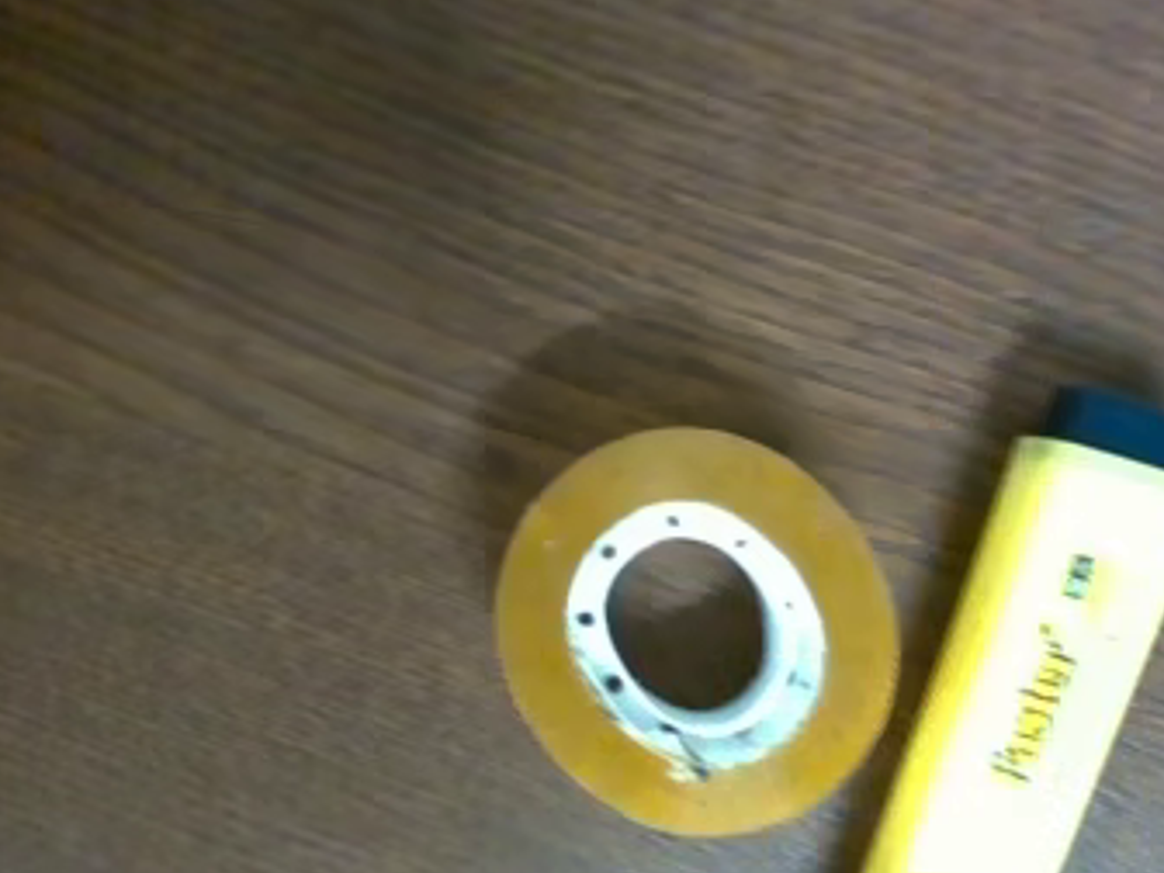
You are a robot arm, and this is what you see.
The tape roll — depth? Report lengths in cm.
15.5 cm.
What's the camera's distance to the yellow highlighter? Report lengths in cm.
15.9 cm.
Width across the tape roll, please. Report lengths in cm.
5.9 cm.
